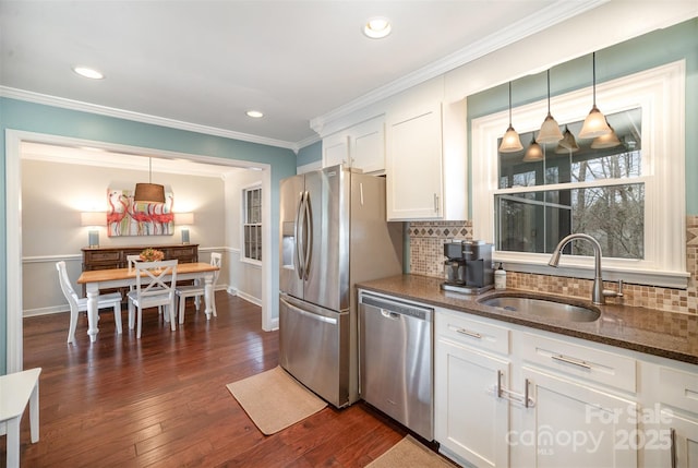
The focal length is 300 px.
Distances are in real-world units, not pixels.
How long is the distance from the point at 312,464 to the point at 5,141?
3.46 meters

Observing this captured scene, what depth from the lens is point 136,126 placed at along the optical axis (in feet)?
10.1

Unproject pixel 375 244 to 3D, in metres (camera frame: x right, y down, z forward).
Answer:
(0.22, 0.09, 2.46)

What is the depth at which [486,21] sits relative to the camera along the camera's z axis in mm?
1679

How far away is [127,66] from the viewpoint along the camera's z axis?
2127mm

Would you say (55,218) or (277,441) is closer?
(277,441)

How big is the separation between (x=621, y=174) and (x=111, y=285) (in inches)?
205

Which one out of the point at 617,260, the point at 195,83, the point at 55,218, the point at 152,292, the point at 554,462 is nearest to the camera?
the point at 554,462

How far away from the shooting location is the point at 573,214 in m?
1.90

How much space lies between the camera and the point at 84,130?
282 cm

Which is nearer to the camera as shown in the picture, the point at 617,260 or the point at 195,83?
the point at 617,260

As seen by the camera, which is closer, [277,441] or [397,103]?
[277,441]

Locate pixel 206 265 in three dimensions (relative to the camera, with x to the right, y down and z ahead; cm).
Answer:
(-226, 50, 473)

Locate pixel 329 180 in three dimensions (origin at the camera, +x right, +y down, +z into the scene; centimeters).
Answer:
(-15, -41, 229)

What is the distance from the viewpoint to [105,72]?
221cm

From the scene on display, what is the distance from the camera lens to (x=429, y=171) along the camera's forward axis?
7.18 ft

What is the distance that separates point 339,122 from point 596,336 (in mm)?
2581

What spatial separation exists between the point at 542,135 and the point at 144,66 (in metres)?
2.70

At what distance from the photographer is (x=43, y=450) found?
1843 millimetres

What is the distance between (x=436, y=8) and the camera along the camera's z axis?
158cm

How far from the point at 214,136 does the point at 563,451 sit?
4039mm

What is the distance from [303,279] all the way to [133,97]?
2220 mm

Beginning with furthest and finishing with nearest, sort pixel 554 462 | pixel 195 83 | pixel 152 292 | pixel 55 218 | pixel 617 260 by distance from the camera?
pixel 55 218 > pixel 152 292 > pixel 195 83 > pixel 617 260 > pixel 554 462
